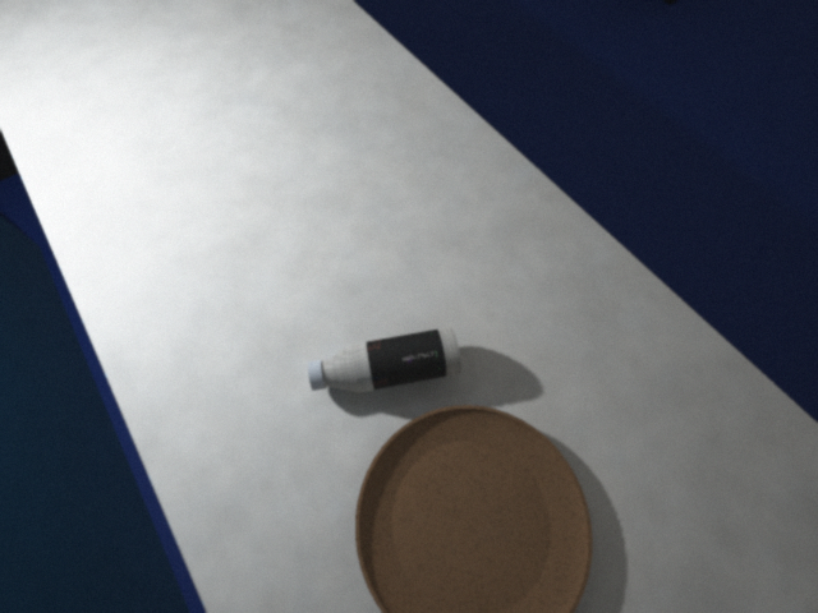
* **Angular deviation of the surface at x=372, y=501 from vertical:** 67°
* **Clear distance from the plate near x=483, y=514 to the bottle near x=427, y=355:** 3cm
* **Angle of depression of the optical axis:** 63°
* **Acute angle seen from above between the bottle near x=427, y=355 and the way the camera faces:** 81°
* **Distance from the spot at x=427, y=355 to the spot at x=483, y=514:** 16cm
